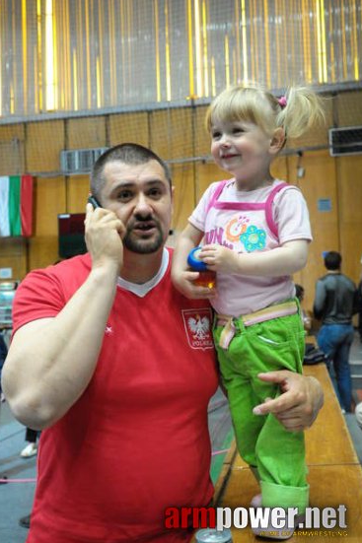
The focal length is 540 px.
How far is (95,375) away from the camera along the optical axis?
1.36 meters

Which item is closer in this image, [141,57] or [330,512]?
[330,512]

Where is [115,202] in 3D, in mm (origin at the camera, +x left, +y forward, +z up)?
(180, 1479, 191)

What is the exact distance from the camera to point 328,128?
35.6 feet

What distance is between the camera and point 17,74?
37.1 feet

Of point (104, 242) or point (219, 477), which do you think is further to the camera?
point (219, 477)

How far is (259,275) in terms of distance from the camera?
1.39 metres

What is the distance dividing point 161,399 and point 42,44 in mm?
11272

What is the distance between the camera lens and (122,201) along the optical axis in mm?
1479

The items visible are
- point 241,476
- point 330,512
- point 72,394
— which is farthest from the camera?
point 241,476

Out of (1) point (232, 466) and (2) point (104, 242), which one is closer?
(2) point (104, 242)

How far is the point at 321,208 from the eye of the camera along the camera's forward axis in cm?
1089

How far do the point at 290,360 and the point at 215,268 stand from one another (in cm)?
32

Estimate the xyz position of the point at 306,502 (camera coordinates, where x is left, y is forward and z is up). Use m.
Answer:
(-0.31, 1.36, -0.58)

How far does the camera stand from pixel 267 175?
1.55 metres

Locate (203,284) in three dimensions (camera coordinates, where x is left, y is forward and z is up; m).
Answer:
(-0.06, 1.47, -0.03)

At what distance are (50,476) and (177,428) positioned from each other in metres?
0.36

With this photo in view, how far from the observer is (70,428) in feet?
4.58

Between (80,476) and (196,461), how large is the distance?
12.1 inches

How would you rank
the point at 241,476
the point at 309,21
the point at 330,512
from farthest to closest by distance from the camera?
the point at 309,21, the point at 241,476, the point at 330,512

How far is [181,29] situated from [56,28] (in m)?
2.63

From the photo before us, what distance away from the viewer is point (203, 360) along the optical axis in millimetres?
1503

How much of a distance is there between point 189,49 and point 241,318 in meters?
10.2
